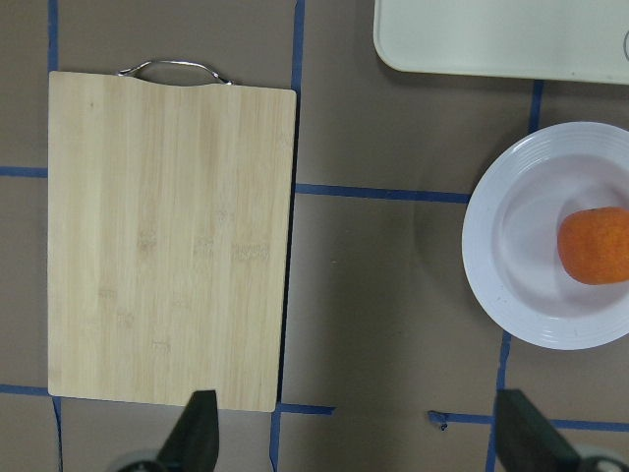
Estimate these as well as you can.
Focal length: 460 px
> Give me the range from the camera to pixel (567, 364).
~19.3 in
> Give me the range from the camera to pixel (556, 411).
~19.6 in
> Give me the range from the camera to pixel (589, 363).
~19.3 in
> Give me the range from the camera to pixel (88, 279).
~18.2 in
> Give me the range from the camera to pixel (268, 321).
~18.4 in
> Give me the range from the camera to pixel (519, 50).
~17.5 in
